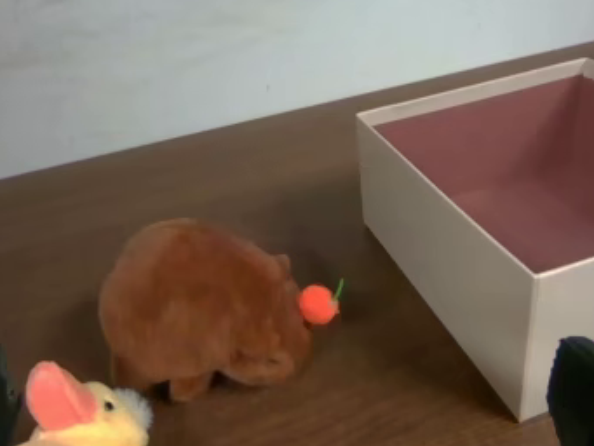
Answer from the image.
Q1. From the end effector's own viewpoint, up or down to point at the yellow plush near (86, 445)? Answer in a sentence.
A1. Move down in the image.

Q2. Could you estimate how far the brown plush near (199, 293) is from the fingertips of the gripper? Tell me briefly.
A2. Close to 19.5 cm.

Q3. What is the forward (approach-axis) distance from the jaw tips to the yellow plush near (86, 445)? Tell me briefly.
A3. Approx. 9.4 cm.

Q4. Would lining up on the yellow plush near (86, 445) mean heading right?
A4. no

